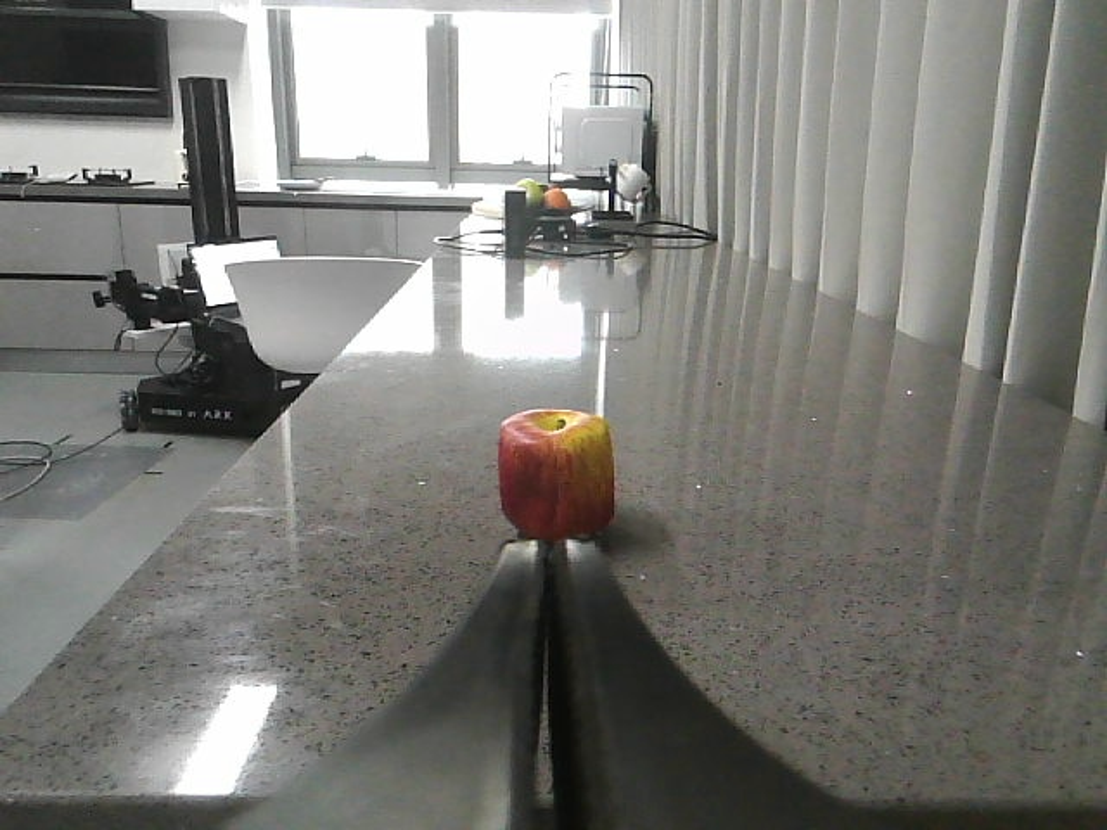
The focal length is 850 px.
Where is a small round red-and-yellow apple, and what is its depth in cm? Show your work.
Position in the image: (557, 472)
Edges: (499, 475), (614, 475)
Size in the image = 614 − 499 = 115 px
True size ≈ 6.4 cm
Distance from the camera = focal length × true size / size in the image = 850 × 6.4 / 115 = 47.3 cm
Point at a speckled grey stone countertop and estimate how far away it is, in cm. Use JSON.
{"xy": [831, 573], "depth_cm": 44.9}
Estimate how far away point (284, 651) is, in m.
0.36
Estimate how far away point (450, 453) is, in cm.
60.1
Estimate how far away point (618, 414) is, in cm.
71.3
